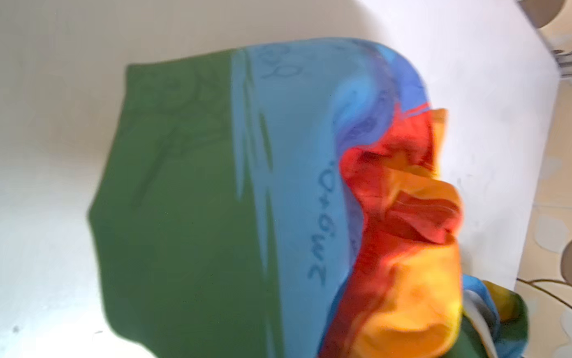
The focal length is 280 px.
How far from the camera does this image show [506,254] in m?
0.463

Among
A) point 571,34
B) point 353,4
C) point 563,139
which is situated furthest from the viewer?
point 563,139

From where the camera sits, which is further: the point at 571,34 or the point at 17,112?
the point at 571,34

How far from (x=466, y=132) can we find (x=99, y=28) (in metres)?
0.341

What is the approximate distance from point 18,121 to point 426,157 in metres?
0.192

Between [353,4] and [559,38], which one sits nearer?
[353,4]

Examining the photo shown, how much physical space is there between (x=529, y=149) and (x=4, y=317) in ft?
2.038

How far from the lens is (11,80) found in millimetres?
97

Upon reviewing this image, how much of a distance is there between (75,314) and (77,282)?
0.55 inches

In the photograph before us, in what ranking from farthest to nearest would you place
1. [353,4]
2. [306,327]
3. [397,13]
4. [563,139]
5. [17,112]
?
[563,139], [397,13], [353,4], [17,112], [306,327]

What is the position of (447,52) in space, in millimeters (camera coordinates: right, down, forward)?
(153, -113, 261)

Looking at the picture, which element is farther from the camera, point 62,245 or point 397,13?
point 397,13

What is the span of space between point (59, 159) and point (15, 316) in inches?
2.36

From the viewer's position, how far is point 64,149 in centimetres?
10.9

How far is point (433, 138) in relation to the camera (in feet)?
0.535

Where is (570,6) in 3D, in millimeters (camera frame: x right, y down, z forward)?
(397, -225, 382)

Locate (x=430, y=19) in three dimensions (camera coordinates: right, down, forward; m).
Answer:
(0.126, -0.130, 0.238)

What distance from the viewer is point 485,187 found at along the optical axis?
0.366 metres

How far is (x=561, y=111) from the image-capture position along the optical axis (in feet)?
1.765

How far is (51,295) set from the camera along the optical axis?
114mm

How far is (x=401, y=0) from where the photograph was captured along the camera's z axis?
0.211 metres

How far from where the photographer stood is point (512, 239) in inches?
18.48

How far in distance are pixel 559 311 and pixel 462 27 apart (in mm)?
563
